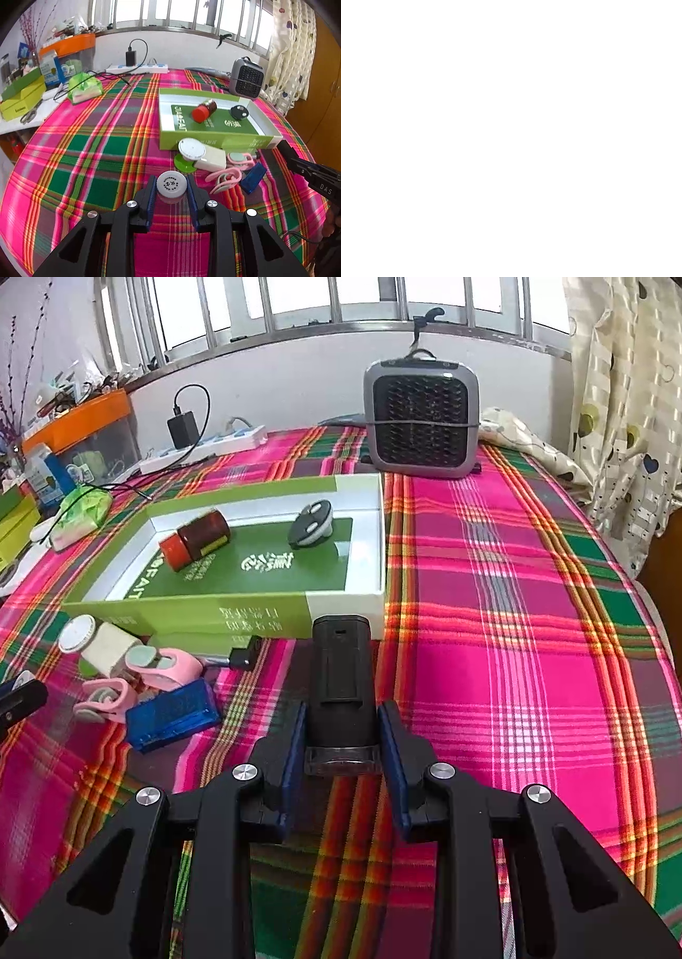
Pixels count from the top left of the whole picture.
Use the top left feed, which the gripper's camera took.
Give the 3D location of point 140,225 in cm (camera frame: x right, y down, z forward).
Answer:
(-1.7, 4.5, 6.2)

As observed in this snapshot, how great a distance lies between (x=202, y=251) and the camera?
98mm

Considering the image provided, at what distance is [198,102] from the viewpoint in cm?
28.9

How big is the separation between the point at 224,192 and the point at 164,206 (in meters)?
0.077

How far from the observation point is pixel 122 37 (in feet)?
1.557

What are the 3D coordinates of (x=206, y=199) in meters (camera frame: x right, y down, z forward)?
(0.025, 0.037, 0.083)

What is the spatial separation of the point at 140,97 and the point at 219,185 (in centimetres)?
26.0

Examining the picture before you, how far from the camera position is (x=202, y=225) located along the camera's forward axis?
0.063 meters

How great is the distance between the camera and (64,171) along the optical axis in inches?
5.63

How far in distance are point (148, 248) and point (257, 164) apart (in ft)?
0.591

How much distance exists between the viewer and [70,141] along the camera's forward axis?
0.600 ft

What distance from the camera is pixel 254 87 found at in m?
0.330

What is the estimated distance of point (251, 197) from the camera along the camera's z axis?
14.3 cm

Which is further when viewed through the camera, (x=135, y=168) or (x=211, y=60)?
(x=211, y=60)

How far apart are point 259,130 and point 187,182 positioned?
9.72 inches

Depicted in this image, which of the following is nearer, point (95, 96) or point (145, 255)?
point (145, 255)

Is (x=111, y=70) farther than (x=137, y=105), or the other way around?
(x=111, y=70)
